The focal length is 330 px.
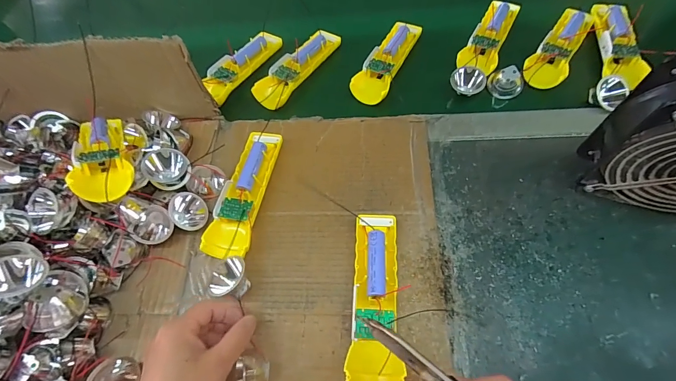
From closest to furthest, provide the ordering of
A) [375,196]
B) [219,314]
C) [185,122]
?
[219,314]
[375,196]
[185,122]

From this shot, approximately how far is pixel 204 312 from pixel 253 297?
0.063 metres

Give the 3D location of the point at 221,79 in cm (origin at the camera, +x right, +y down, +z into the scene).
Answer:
(-15.9, -15.1, 45.6)

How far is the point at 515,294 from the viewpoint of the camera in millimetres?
331

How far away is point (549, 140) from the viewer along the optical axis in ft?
1.266

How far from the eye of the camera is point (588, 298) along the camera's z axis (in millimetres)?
320

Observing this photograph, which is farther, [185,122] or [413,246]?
[185,122]

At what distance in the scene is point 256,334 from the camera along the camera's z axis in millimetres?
326

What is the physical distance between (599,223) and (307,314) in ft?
1.031

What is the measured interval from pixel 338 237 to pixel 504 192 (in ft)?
0.632

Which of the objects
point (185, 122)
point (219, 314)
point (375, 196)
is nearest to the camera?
point (219, 314)

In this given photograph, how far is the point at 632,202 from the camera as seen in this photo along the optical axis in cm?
34.4

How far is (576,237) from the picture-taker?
1.130ft

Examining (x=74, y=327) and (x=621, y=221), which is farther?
(x=621, y=221)

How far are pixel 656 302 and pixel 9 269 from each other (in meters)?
0.562

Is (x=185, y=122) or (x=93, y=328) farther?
(x=185, y=122)

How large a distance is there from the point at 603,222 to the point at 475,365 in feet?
0.654

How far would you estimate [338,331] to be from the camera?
32.5 cm

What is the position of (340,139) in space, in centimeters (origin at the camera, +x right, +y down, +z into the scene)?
(0.3, -6.3, 41.6)

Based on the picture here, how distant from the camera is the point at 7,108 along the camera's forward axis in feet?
1.318

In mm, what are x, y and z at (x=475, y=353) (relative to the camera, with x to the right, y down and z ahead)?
(128, 152, 312)

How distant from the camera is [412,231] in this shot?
14.27 inches

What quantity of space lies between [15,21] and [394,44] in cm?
80.9
